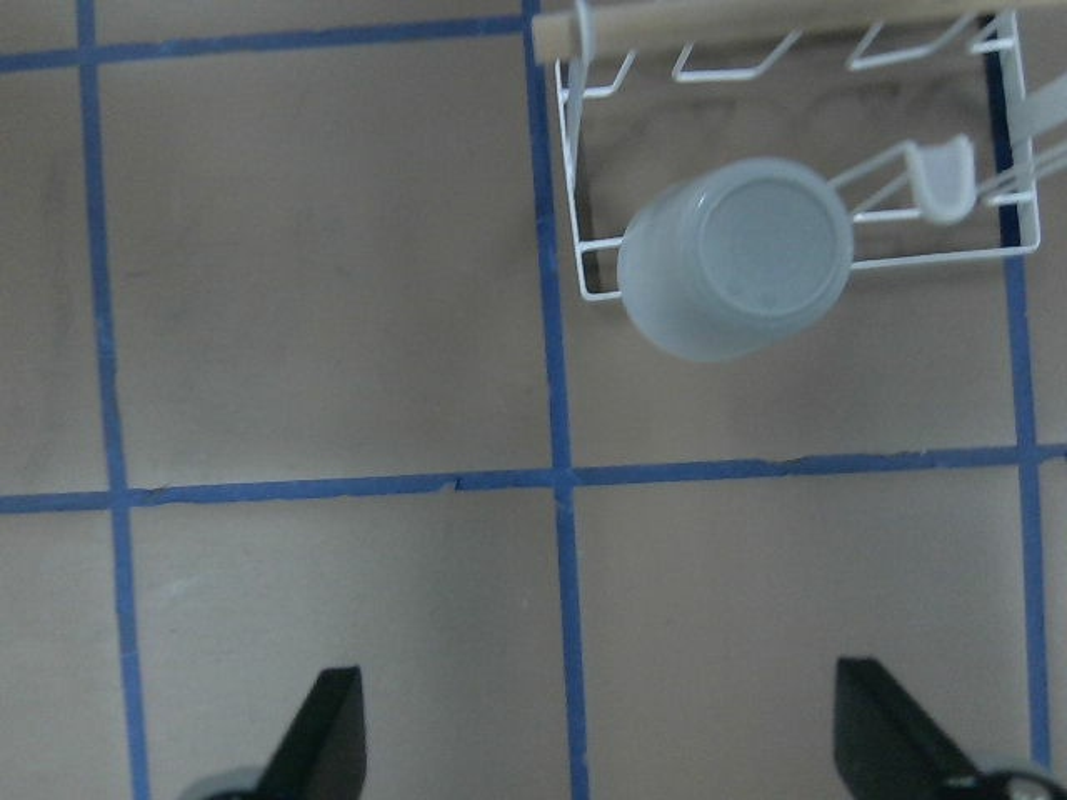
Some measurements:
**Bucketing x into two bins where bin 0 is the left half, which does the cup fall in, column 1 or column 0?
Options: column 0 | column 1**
column 1

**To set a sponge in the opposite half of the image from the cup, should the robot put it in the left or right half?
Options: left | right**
left

